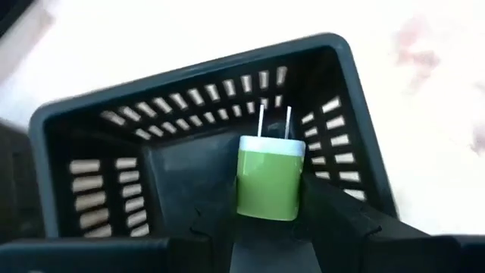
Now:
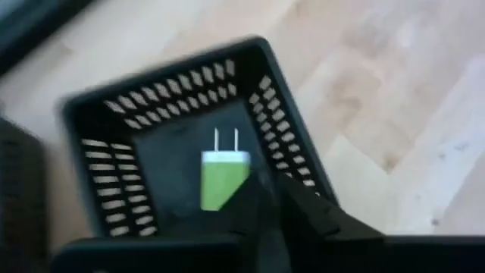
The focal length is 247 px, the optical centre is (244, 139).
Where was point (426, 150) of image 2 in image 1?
out of view
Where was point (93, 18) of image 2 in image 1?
out of view
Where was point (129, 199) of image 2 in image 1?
[121, 189]
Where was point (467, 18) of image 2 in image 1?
out of view
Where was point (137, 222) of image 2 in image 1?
[133, 219]
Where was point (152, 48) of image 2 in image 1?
out of view
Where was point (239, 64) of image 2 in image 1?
moved
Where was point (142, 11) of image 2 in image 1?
out of view
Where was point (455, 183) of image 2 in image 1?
out of view
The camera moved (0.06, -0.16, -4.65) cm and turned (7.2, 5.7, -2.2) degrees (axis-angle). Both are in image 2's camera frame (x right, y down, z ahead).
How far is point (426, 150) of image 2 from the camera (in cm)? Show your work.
Match in image 1: out of view, so can't triangulate
Depth ≈ 18.2 cm
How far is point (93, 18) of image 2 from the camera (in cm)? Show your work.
Match in image 1: out of view, so can't triangulate
Depth ≈ 18.3 cm
